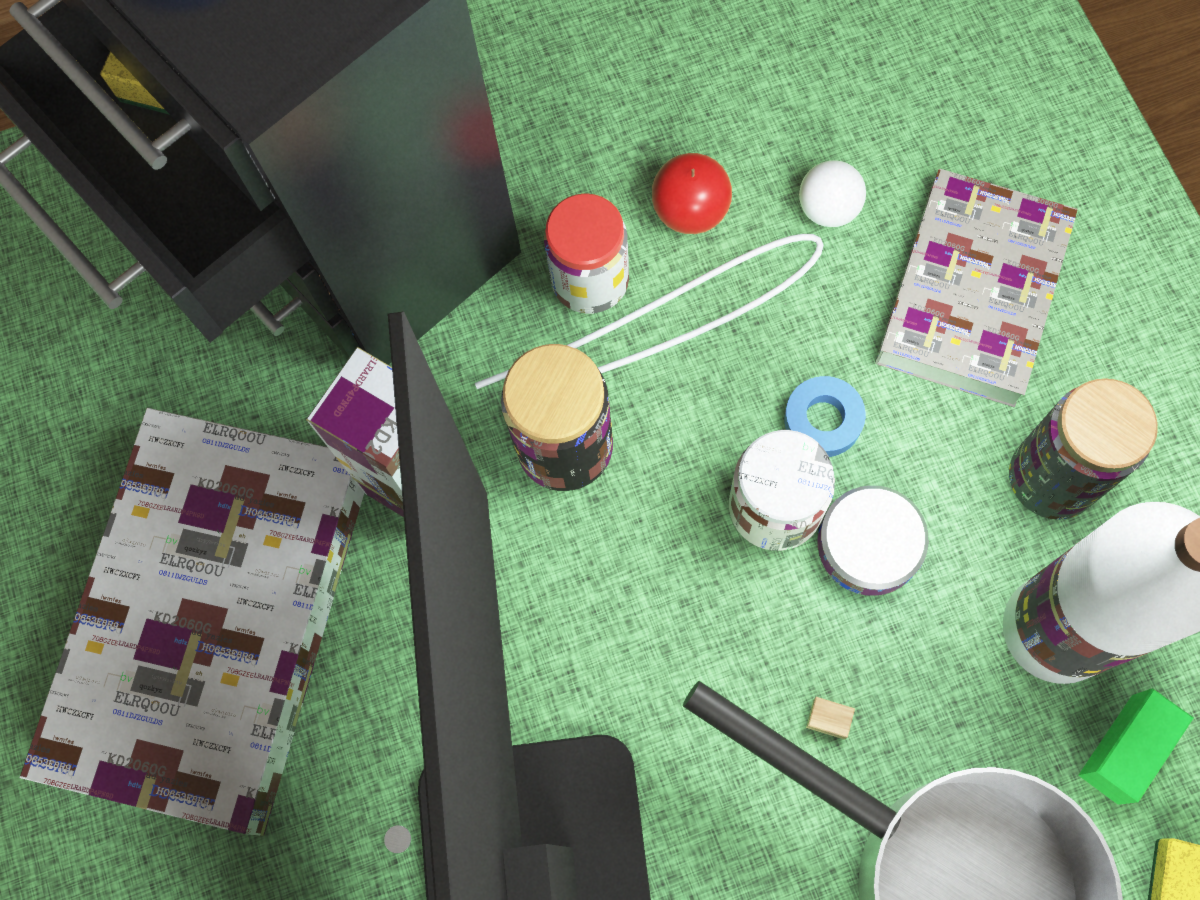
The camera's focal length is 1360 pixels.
distance from the jar @ (1083, 448) to point (1024, 211) in cm? Answer: 27.2 centimetres
Say whether the coin @ (397, 839) is located less than 50 centimetres from the camera that shot this. Answer: no
Estimate the distance between the camera and the jar @ (1083, 448). Give it in cm. Answer: 97.5 centimetres
What's the depth to point (852, 815) in cm? Answer: 96.0 centimetres
